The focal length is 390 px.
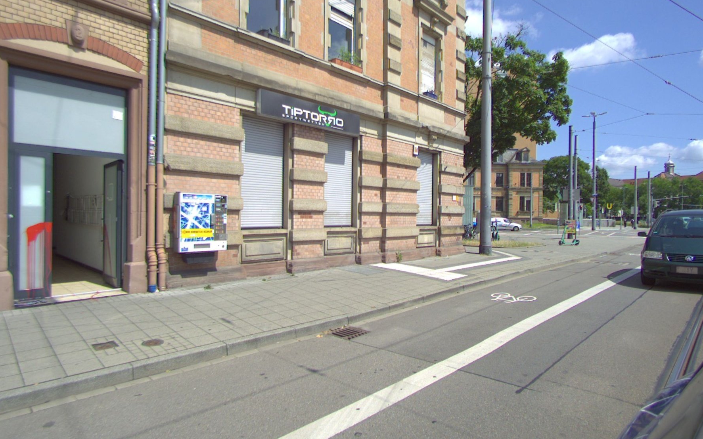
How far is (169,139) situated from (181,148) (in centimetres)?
26

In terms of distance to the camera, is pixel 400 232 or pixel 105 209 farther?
pixel 400 232

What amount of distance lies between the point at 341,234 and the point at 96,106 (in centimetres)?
595

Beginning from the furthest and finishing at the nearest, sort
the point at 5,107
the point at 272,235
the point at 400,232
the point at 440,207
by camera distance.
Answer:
the point at 440,207
the point at 400,232
the point at 272,235
the point at 5,107

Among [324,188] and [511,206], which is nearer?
[324,188]

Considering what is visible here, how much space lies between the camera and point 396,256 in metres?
11.2

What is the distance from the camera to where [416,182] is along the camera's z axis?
11965 millimetres

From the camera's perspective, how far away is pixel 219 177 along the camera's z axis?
299 inches

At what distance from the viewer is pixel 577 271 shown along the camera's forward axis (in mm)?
11163

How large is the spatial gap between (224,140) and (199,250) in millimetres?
2186

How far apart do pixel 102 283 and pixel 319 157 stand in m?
5.18

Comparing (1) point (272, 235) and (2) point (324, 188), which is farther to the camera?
(2) point (324, 188)

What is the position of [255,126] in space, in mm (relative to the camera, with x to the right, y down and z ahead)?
(-2097, -1957, 8464)

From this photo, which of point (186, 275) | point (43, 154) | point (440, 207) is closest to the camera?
point (43, 154)

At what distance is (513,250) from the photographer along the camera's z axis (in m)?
15.6

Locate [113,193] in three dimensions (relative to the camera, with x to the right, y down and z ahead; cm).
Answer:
(-426, -44, 687)

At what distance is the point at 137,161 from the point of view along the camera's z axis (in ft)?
21.5

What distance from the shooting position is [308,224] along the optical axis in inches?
364

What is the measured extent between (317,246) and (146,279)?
3927 millimetres

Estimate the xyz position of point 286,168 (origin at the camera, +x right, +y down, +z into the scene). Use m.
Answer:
(-1.48, -1.12, 8.92)

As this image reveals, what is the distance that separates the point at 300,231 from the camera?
8991mm

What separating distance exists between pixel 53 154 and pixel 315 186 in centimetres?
511

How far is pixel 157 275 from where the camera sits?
6641 millimetres
